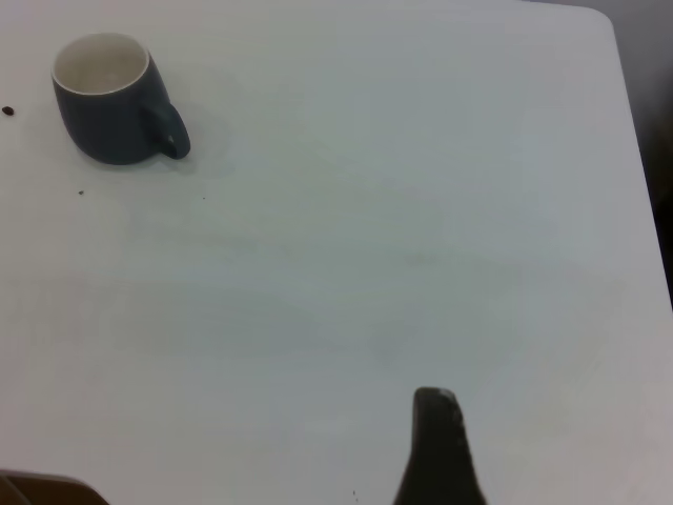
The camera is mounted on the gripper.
the cup at (120, 116) span across	9.4 cm.
